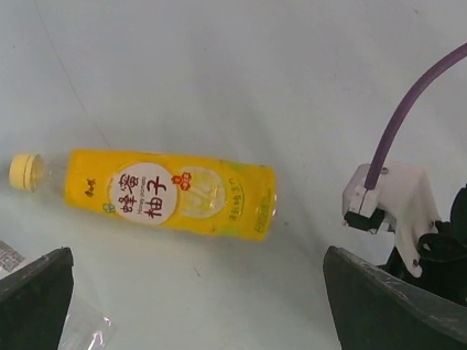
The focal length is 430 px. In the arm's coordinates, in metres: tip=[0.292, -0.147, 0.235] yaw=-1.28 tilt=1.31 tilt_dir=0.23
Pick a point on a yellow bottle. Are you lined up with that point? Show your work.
Yellow bottle: at (197, 195)
Where the gripper would land, going straight down: (135, 338)
Error right in the image ≈ 0.037 m
Error up in the image ≈ 0.104 m
Image right, in the arm's axes = (cos(yaw), sin(yaw)) = (cos(-1.28), sin(-1.28)) = (0.287, -0.958)
Image up, in the arm's axes = (-sin(yaw), cos(yaw)) = (0.958, 0.287)
Move = error right · image right + error up · image up = 0.037 · (0.287, -0.958) + 0.104 · (0.958, 0.287) = (0.110, -0.006) m
Target = tip + move = (0.292, -0.147) + (0.110, -0.006) = (0.402, -0.153) m
Distance to move = √(0.110² + (-0.006)²) = 0.110 m
Lined up (within 0.02 m)? 0.110 ≥ 0.02, so no
